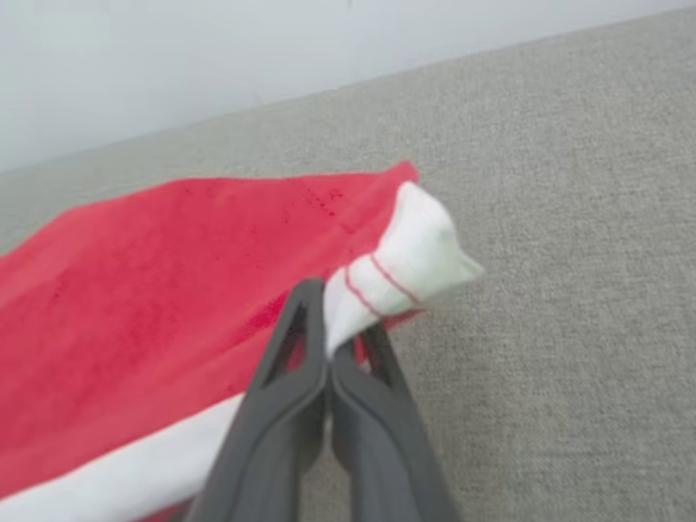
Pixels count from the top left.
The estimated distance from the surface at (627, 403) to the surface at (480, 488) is 4.4 centimetres.
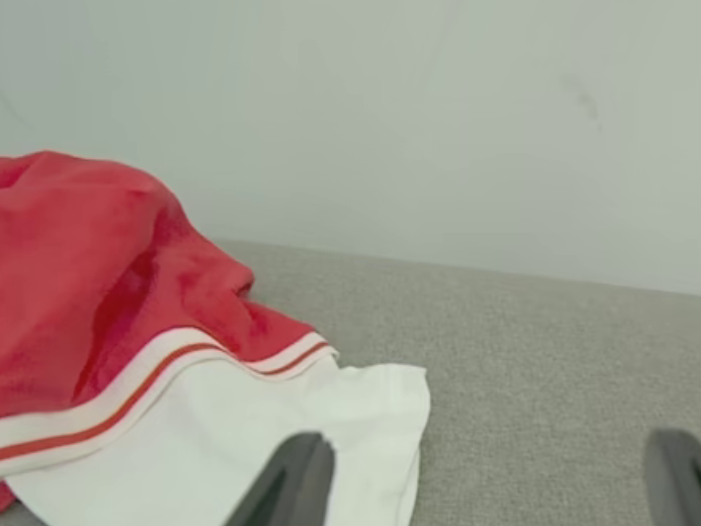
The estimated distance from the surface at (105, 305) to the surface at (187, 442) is 5.8 centimetres.
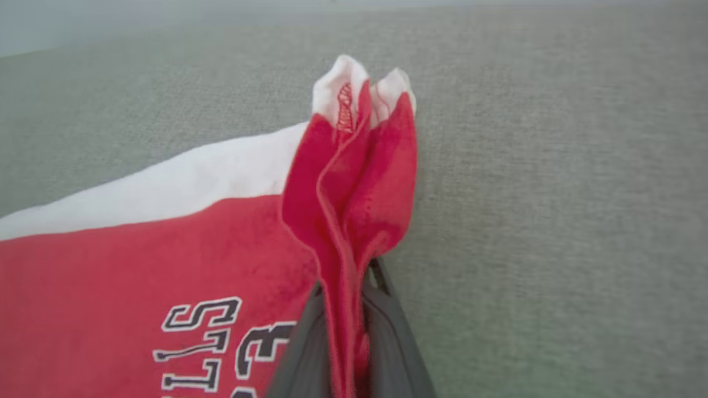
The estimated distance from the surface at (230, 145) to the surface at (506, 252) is 13.1 centimetres.
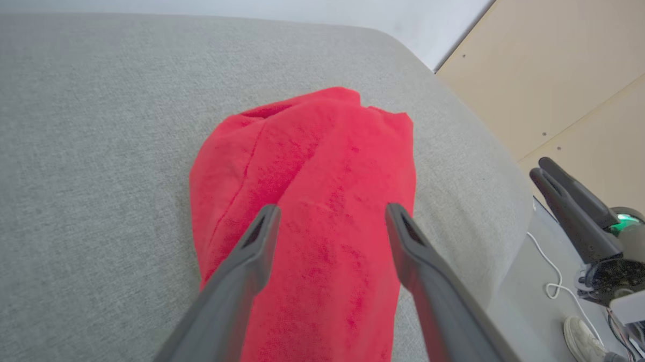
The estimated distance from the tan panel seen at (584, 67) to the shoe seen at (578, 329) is 95.0 centimetres.
